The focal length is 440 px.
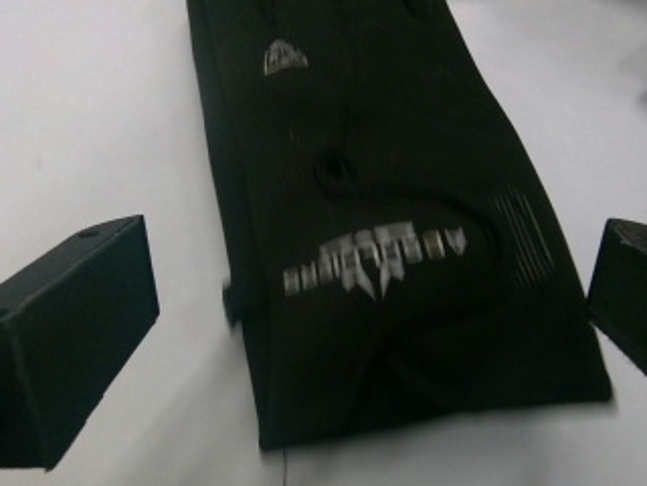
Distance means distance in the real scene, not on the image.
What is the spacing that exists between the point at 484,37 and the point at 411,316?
0.516 feet

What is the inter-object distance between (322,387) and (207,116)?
115 millimetres

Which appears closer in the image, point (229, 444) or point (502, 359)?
point (502, 359)

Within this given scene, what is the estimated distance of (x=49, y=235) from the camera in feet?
0.495

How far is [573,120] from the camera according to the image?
18.1 cm

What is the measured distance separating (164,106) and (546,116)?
0.157m

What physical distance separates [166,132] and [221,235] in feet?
0.163

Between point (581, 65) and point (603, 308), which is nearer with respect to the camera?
point (603, 308)

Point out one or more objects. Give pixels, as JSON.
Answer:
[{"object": "black glove", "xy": [389, 233]}]

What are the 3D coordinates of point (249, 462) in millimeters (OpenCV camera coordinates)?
(-21, 62, 125)

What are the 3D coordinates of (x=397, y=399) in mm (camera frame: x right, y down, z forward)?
(18, 37, 103)

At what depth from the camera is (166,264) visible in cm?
14.9

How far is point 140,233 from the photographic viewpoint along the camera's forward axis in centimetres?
7.9

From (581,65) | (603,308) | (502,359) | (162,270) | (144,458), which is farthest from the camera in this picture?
(581,65)

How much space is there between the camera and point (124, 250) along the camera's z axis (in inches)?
2.94

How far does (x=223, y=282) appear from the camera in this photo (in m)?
0.147

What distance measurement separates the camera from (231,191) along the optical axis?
0.494 ft

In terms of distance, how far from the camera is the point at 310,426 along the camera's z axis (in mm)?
102
